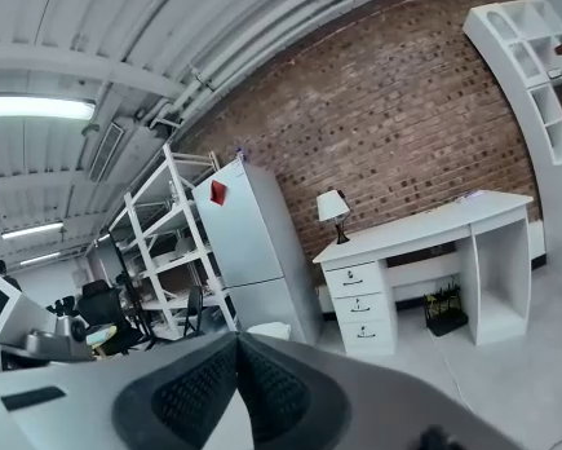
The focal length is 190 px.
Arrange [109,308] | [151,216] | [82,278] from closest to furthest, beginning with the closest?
[109,308], [151,216], [82,278]

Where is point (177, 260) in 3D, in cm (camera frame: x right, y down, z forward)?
(-96.5, 33.6, 164.5)

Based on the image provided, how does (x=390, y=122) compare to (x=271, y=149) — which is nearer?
(x=390, y=122)

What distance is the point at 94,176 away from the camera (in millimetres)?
2094

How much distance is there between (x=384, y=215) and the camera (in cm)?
157.9

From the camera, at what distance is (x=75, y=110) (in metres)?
0.995

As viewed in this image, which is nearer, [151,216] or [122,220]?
[122,220]

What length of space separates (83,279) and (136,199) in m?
4.208

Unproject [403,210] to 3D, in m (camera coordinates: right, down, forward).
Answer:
(0.992, -0.124, 1.515)

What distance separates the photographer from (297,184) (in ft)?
5.997

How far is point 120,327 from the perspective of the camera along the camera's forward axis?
1.663 meters

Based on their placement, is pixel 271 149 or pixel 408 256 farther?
pixel 271 149

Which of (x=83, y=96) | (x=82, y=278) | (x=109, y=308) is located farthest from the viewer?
(x=82, y=278)

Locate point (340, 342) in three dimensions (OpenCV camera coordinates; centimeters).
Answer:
(50.0, 90.2, 140.8)

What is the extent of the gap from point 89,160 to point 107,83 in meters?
1.588

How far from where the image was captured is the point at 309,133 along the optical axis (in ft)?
5.628

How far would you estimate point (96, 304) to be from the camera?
154.9 centimetres

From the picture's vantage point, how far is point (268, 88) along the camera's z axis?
5.846ft

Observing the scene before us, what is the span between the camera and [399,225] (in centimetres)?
131.0

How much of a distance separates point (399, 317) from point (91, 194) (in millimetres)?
5245

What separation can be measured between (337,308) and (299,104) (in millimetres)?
1729

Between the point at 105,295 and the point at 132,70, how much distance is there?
102.86 inches

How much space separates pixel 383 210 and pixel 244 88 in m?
1.820
